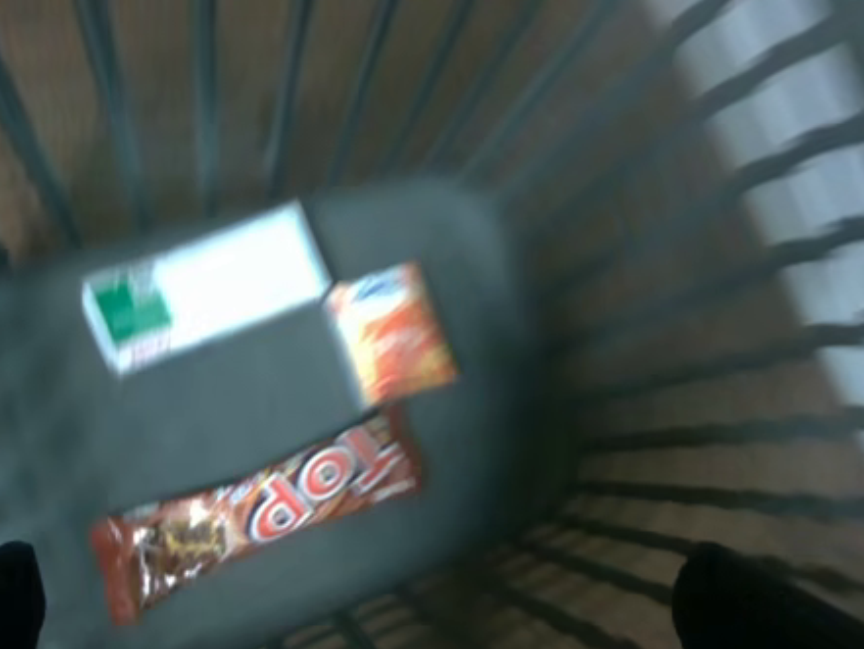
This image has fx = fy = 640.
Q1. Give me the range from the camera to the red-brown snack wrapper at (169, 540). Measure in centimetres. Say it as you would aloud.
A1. thirty-three centimetres

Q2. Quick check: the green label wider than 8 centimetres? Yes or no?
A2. no

